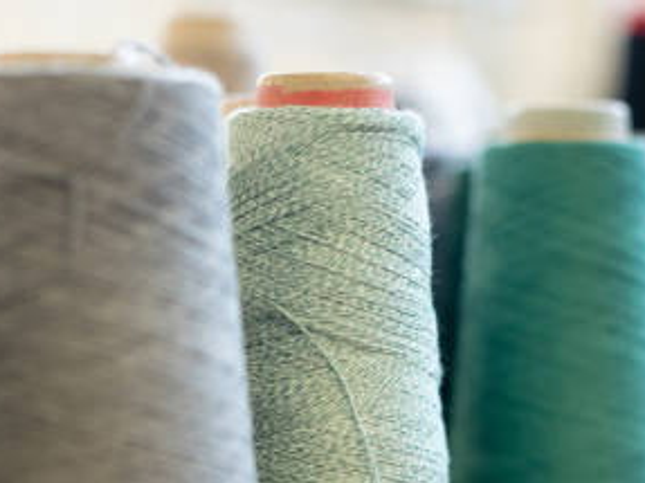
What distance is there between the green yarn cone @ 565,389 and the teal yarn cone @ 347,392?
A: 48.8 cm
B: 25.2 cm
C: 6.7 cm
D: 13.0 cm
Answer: D
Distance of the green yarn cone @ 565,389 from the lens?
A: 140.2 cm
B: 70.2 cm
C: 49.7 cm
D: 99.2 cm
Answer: B
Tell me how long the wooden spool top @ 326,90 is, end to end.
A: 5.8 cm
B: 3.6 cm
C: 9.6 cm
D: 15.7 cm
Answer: B
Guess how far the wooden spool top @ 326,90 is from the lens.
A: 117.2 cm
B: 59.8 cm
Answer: B
